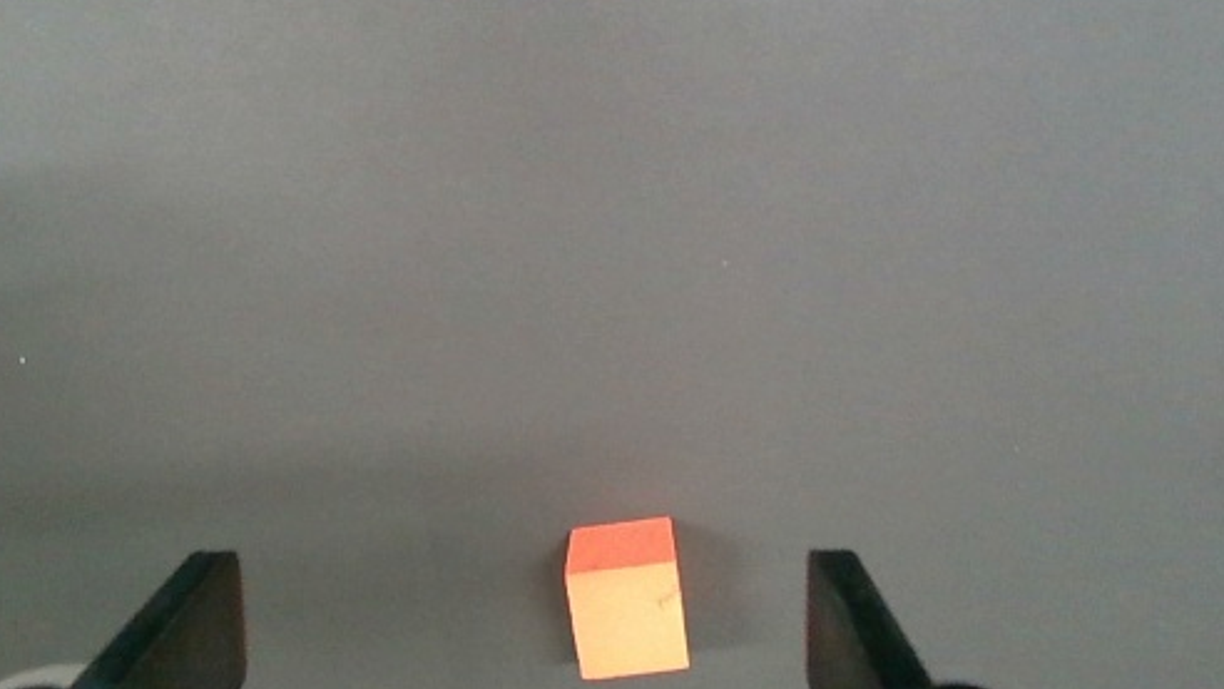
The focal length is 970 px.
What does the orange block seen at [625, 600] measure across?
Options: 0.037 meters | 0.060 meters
0.060 meters
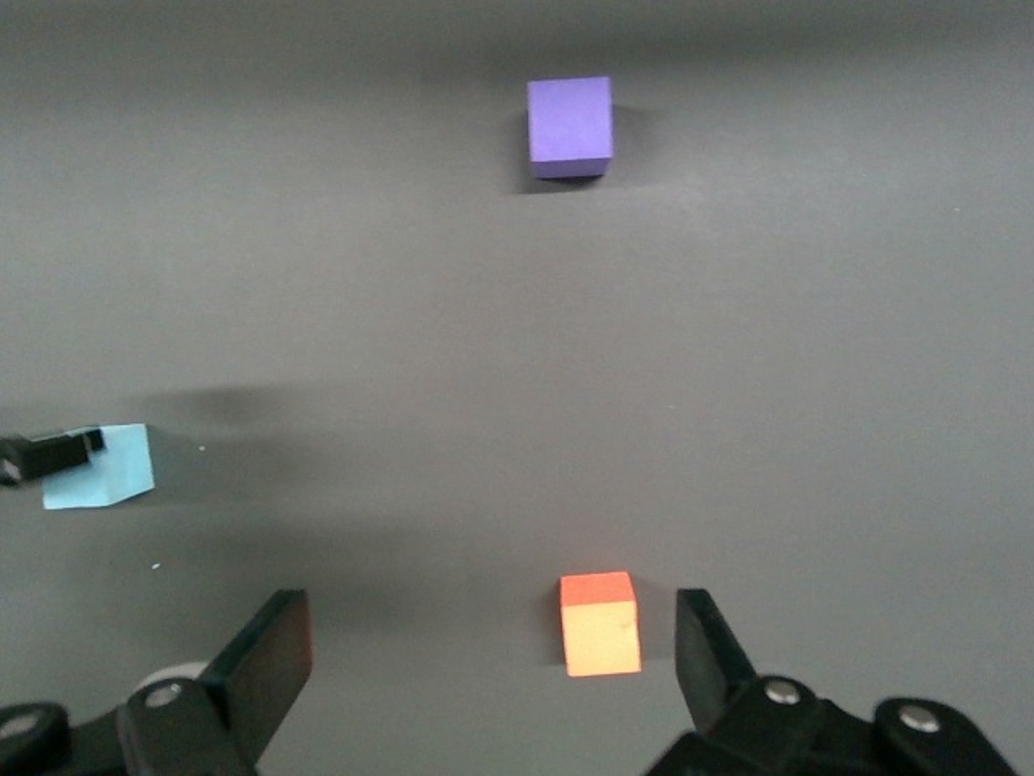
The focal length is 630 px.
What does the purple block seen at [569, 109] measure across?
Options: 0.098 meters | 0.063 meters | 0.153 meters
0.063 meters
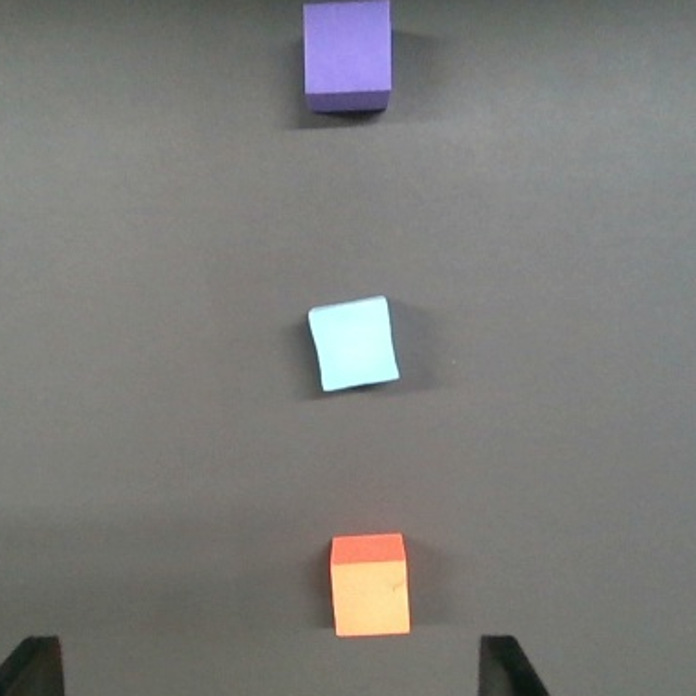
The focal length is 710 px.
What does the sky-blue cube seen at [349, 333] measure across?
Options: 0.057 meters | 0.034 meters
0.057 meters
